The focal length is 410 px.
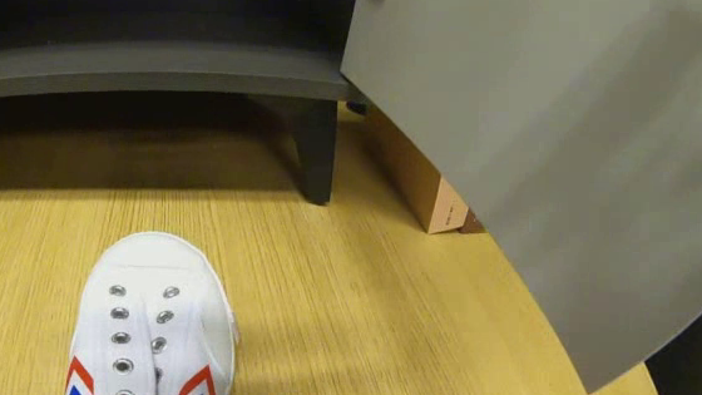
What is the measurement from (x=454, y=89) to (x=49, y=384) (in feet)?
1.010

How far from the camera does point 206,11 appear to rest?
0.473 meters

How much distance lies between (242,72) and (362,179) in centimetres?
21.8

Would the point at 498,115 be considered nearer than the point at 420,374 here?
Yes

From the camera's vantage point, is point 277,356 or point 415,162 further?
point 415,162

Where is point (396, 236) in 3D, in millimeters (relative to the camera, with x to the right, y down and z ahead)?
(46, 42, 396)

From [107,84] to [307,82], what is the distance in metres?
0.151

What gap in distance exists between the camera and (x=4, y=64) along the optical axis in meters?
0.217

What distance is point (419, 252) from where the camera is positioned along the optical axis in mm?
387

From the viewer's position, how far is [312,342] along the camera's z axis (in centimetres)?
26.7

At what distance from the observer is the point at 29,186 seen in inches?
11.42

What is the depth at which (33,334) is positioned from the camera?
188 mm

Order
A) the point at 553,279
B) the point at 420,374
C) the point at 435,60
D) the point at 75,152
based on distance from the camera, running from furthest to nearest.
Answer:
the point at 75,152, the point at 420,374, the point at 435,60, the point at 553,279

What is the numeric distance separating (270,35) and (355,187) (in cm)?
20.3

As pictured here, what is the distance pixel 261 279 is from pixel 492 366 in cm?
21.5

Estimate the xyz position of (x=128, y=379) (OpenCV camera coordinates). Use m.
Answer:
(-0.105, 0.105, 0.159)

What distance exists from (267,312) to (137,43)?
10.97 inches

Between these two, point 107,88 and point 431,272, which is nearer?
point 107,88

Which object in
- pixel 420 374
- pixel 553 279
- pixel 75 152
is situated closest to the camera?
pixel 553 279

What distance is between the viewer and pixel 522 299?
1.257ft

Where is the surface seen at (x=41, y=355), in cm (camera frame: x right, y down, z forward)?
(-18.9, 11.6, 17.9)

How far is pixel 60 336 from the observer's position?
0.196m

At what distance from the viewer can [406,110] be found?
249mm
